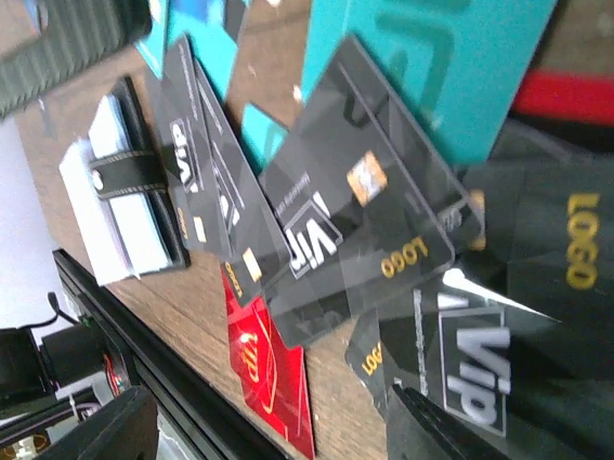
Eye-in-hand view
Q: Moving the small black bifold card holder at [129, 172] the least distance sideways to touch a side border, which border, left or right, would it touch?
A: left
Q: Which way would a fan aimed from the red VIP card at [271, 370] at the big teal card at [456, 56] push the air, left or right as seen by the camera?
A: right
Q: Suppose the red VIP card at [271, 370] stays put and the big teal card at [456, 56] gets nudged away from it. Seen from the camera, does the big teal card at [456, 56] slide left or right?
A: right
